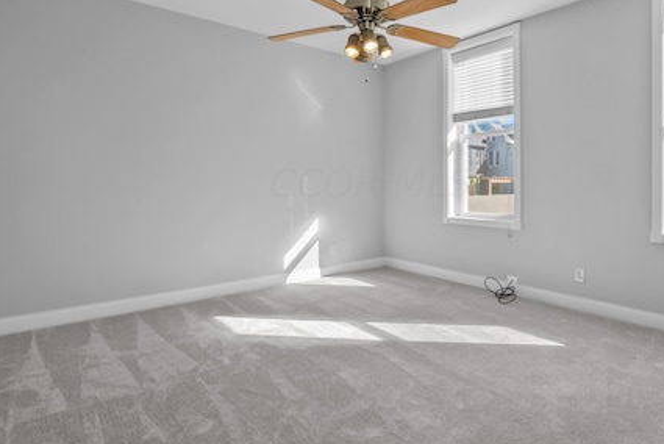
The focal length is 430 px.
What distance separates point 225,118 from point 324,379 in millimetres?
2849

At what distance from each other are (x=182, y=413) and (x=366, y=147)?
3905 mm

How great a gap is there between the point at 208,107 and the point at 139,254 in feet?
4.96

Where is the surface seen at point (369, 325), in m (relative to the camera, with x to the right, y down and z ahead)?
(0.32, 0.81, 3.53)

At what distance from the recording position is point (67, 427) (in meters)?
2.24

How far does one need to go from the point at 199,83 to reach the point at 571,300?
402 centimetres

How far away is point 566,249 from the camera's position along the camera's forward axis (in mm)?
3800

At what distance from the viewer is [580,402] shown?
2232 millimetres

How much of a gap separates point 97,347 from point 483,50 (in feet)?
14.4

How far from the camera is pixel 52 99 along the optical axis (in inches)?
141

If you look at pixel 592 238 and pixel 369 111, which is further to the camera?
pixel 369 111

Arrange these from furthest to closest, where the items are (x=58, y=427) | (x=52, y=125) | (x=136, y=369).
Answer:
1. (x=52, y=125)
2. (x=136, y=369)
3. (x=58, y=427)

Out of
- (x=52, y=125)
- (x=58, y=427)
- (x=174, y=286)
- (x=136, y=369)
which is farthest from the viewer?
(x=174, y=286)

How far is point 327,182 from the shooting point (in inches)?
205

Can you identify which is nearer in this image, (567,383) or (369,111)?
(567,383)

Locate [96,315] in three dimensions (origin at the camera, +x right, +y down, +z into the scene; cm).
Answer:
(-193, 75, 387)

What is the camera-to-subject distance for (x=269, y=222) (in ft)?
15.8

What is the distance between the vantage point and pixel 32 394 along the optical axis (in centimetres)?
259

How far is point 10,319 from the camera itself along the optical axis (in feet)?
11.6

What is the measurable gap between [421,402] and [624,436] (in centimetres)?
93

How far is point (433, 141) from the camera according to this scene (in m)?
5.06

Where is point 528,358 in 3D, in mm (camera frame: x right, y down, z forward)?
(1287, 877, 2792)
